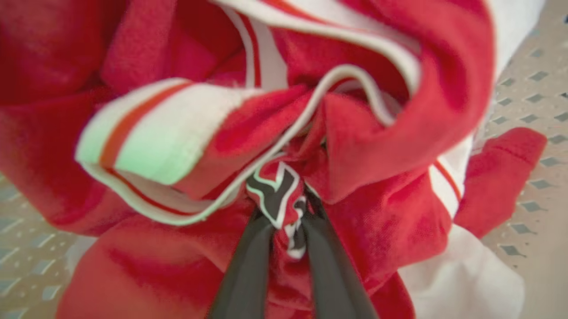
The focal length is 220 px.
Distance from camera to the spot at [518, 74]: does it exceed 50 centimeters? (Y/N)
N.
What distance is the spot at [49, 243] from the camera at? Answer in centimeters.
10.0 centimeters.
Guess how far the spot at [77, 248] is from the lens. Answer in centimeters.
Close to 11.1 centimeters.
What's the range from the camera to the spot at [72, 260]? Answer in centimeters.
It's 10.9 centimeters away.
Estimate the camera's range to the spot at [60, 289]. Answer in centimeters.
It's about 10.0 centimeters away.
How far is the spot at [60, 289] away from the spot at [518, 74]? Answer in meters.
It comes to 0.421 meters.
